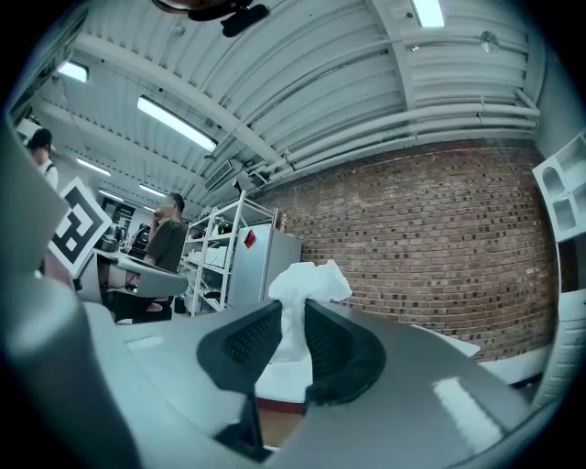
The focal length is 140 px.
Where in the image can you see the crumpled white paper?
(306, 279)

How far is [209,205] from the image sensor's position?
13.457 feet

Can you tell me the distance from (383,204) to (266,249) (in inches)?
44.67

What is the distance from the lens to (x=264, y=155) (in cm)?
179.7

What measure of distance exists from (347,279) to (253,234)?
3.182ft

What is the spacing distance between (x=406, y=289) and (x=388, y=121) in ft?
4.768

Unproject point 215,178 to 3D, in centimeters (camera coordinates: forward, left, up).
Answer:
(225.3, 148.3, 95.7)

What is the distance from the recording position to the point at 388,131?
1.018 metres

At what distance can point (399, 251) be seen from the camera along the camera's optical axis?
0.980m

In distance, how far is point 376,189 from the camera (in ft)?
4.062

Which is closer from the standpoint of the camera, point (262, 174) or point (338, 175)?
point (338, 175)

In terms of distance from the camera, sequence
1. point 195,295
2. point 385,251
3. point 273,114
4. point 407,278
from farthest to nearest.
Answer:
point 195,295 → point 273,114 → point 385,251 → point 407,278

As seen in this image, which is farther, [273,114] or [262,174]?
[262,174]

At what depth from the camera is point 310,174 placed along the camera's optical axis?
73.28 inches

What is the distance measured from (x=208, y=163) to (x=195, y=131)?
3.936 feet

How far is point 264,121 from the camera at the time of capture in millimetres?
1452

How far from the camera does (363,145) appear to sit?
1.223 meters

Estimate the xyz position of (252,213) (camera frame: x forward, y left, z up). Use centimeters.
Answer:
(184.4, 60.1, 22.1)
